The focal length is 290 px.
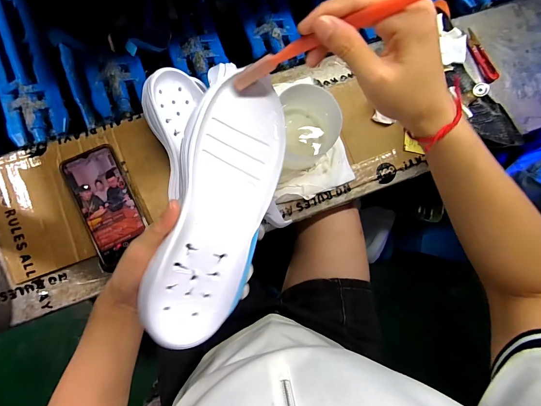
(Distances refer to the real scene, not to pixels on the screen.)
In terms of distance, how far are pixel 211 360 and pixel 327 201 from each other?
289 mm

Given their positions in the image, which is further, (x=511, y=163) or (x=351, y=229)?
(x=511, y=163)

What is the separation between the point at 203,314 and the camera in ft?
0.871

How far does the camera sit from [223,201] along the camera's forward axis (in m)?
0.274

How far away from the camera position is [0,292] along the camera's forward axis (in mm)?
414

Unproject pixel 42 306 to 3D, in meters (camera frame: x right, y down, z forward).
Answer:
(-0.321, 0.145, 0.413)

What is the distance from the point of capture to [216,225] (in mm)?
270

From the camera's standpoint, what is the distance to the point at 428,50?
0.638ft

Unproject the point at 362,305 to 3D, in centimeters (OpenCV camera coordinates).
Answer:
(15.6, 17.3, 49.9)

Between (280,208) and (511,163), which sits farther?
(511,163)

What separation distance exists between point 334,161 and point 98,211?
1.156ft

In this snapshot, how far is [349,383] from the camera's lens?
25.3 centimetres

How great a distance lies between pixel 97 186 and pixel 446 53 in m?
0.551

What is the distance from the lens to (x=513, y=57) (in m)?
0.526

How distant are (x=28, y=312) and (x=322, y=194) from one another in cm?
45.5

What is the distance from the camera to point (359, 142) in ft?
1.543

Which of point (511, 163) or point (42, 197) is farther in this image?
point (511, 163)

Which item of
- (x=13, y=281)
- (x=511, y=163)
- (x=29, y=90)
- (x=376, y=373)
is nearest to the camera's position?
(x=376, y=373)

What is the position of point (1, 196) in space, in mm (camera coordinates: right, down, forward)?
(-379, -9, 414)

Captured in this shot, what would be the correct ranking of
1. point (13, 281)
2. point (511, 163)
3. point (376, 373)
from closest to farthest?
point (376, 373) → point (13, 281) → point (511, 163)

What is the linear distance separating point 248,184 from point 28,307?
1.242ft

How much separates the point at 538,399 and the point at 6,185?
623 millimetres

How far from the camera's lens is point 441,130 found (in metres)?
0.227
